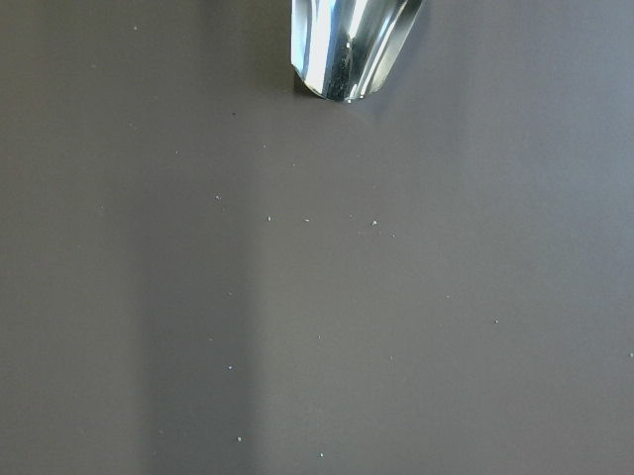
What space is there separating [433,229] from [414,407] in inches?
5.56

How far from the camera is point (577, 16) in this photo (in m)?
0.340

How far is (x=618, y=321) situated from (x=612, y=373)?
4.2 centimetres

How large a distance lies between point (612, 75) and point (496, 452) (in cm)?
30.4

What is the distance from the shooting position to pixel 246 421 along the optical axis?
36.3cm

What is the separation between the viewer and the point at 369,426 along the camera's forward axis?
0.362 metres

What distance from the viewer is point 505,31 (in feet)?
1.120

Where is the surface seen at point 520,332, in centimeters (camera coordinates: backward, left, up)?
(-35.6, -15.7, -7.6)

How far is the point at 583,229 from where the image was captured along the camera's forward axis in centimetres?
35.1

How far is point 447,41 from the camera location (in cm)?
34.2

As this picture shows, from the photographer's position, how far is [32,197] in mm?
354

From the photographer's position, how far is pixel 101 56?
1.136ft

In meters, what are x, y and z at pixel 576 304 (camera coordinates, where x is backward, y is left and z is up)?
(-0.355, -0.200, -0.053)

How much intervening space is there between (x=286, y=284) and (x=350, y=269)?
5.1 centimetres

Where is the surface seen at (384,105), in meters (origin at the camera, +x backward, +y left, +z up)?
(-0.346, -0.050, 0.099)

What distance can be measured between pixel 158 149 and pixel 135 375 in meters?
0.178

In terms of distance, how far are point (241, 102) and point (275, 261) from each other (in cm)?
12.4

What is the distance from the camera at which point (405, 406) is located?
36.1cm
